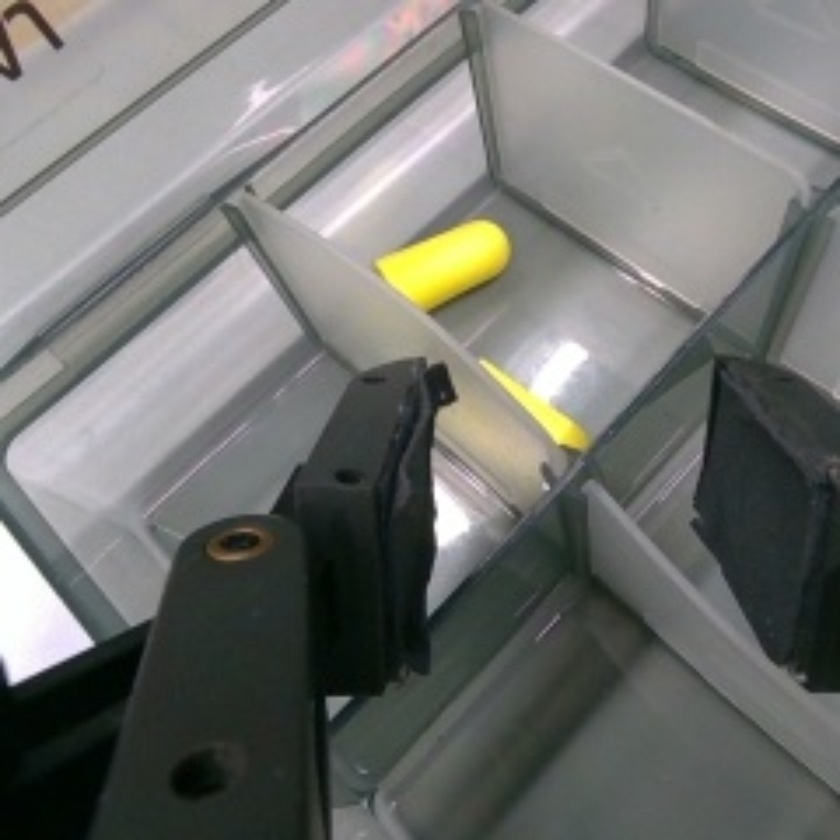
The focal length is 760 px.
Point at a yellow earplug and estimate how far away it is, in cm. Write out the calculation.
Position in the image: (453, 260)
Endpoints: (434, 239), (461, 292)
Span in pixels = √((461 - 434)² + (292 - 239)²) = 59 px
Actual span ≈ 1.0 cm
Distance = focal length · actual span / span in pixels = 760 · 1.0 / 59 = 12.9 cm
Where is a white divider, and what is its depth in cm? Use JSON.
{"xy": [362, 320], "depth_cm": 11.3}
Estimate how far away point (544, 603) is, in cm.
11.9
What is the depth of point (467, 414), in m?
0.11
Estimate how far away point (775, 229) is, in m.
0.11
